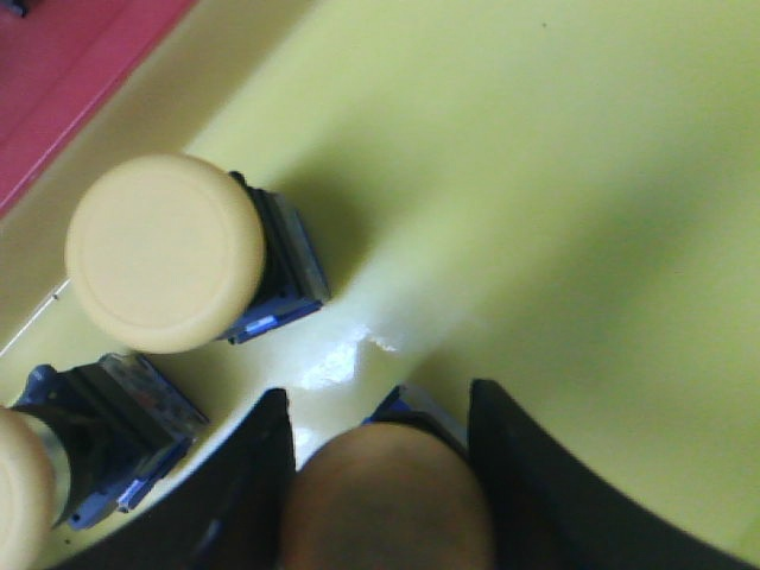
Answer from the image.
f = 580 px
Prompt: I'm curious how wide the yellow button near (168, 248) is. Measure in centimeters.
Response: 3.8 centimetres

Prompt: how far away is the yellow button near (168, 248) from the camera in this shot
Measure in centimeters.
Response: 11.1 centimetres

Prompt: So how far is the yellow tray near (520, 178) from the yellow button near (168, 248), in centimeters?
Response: 10.9 centimetres

